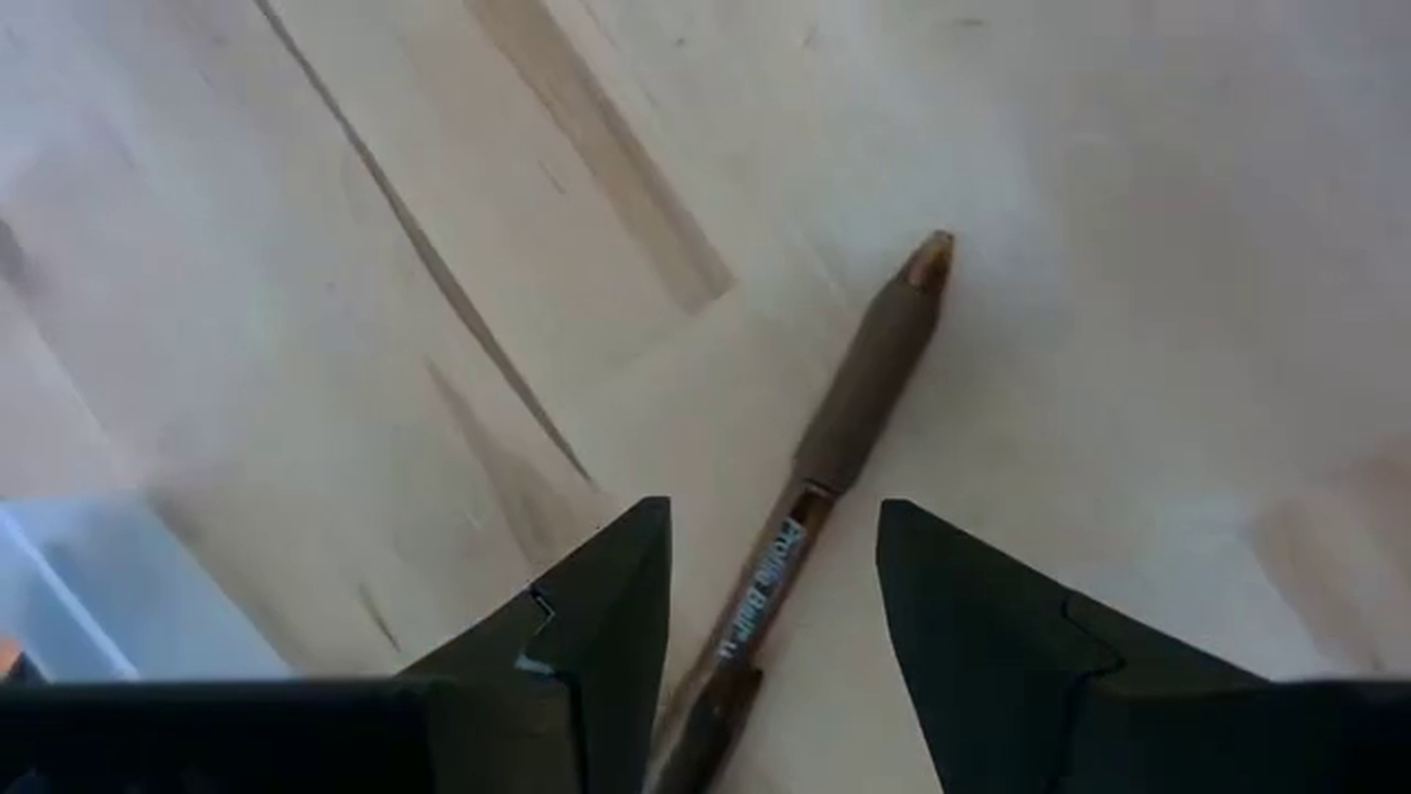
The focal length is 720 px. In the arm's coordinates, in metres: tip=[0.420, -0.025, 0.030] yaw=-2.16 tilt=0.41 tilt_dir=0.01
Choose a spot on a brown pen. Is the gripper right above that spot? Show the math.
Brown pen: pixel (849, 420)
Where the gripper would land: (793, 510)
Error right in the image ≈ 0.010 m
Error up in the image ≈ 0.016 m
Image right, in the arm's axes = (cos(yaw), sin(yaw)) = (cos(-2.16), sin(-2.16)) = (-0.556, -0.831)
Image up, in the arm's axes = (-sin(yaw), cos(yaw)) = (0.831, -0.556)
Move = error right · image right + error up · image up = 0.010 · (-0.556, -0.831) + 0.016 · (0.831, -0.556) = (0.008, -0.017) m
Goal = tip + move = (0.420, -0.025) + (0.008, -0.017) = (0.428, -0.042) m
Length of the move = √(0.008² + (-0.017)²) = 0.019 m
Lined up (within 0.02 m)? 0.019 < 0.02, so yes
